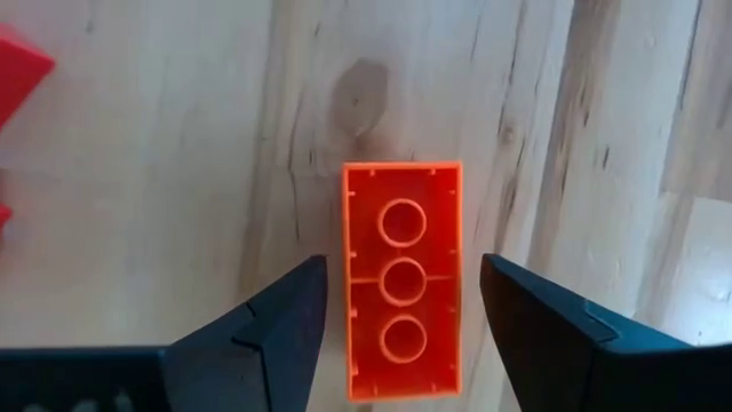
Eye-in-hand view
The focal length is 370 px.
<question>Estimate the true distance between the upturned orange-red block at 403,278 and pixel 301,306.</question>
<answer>A straight line from the upturned orange-red block at 403,278 to pixel 301,306 would be 3.3 cm long.</answer>
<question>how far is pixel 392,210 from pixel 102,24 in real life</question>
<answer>In the real scene, pixel 102,24 and pixel 392,210 are separated by 9.9 cm, point to point.</answer>
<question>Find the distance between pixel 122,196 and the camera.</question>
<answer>Relative to the camera, pixel 122,196 sits at a depth of 10.9 cm.</answer>
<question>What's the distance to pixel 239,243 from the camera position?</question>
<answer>The depth of pixel 239,243 is 11.3 cm.</answer>
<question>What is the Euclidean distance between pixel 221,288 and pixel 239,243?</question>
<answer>The 3D distance between pixel 221,288 and pixel 239,243 comes to 1.5 cm.</answer>
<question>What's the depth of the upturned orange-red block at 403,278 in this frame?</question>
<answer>The camera is separated from the upturned orange-red block at 403,278 by 10.1 cm.</answer>
